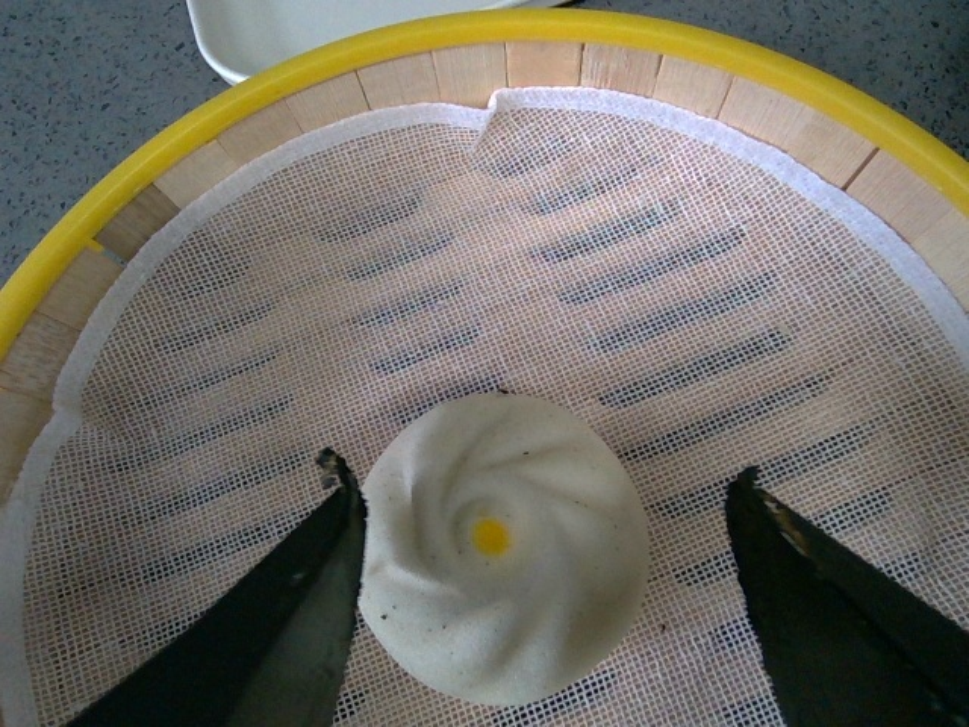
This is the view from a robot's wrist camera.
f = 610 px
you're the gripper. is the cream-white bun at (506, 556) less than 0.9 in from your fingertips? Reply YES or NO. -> YES.
